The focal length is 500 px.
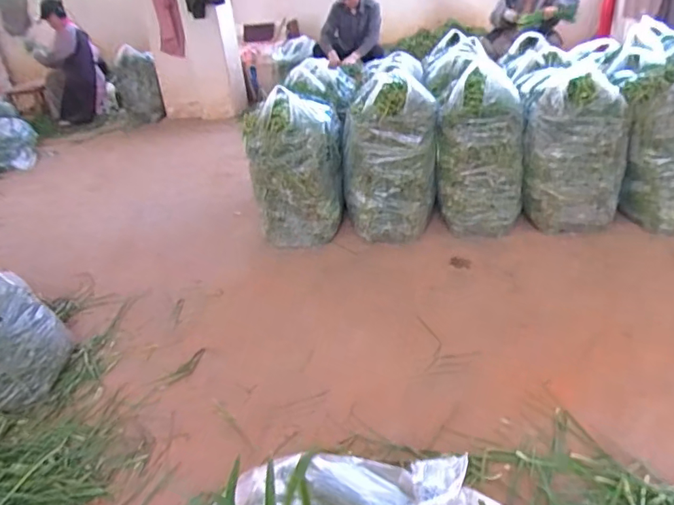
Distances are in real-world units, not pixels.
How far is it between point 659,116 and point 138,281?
1790 millimetres

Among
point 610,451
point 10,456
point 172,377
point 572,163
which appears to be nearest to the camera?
point 610,451

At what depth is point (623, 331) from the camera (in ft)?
4.394

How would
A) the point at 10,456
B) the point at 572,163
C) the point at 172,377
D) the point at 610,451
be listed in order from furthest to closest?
the point at 572,163, the point at 172,377, the point at 10,456, the point at 610,451

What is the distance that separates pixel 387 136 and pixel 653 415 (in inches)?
42.54

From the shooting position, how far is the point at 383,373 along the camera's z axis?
1.294 metres

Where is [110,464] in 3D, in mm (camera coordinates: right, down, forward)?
(-514, 481, 1133)

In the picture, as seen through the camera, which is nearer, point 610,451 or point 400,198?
point 610,451

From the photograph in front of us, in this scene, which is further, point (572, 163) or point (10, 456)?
point (572, 163)

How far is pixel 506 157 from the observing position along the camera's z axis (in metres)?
1.657

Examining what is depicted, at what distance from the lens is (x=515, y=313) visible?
4.739ft

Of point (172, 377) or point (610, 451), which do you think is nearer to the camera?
point (610, 451)

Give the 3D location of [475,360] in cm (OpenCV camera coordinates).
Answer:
(36.1, 28.1, 130.0)

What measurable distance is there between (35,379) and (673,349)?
1645mm

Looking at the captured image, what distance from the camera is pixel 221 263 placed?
1.899m

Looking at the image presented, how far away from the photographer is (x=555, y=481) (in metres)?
0.987

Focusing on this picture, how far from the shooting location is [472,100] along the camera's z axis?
1.590m

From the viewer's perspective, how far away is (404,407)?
119.5 cm

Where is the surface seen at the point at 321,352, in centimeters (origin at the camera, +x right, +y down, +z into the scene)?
(-4.3, 28.0, 139.8)

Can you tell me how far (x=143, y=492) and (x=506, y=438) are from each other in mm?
789

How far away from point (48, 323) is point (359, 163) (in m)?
1.067

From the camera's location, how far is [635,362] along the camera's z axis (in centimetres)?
124.4

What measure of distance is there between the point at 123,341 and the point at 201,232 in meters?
0.700
